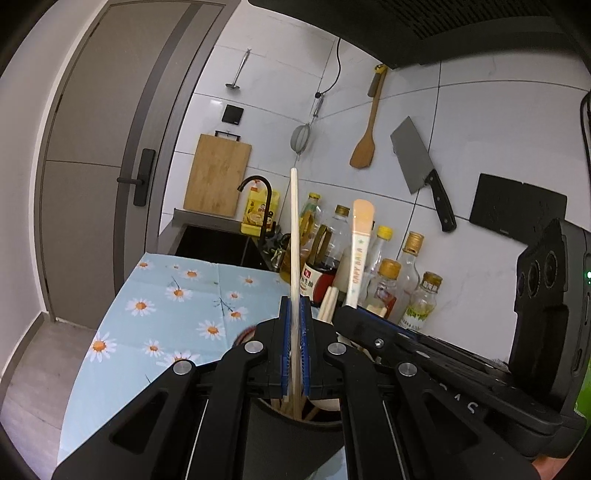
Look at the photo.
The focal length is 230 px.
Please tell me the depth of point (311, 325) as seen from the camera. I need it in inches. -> I'd say 3.7 inches.
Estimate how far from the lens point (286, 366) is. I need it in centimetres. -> Its depth is about 7.4 centimetres.
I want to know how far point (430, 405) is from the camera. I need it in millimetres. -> About 50 millimetres from the camera.
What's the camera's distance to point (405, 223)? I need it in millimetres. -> Roughly 440 millimetres.
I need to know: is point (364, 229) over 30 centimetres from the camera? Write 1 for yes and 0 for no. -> 0
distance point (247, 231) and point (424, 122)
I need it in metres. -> 0.867 metres
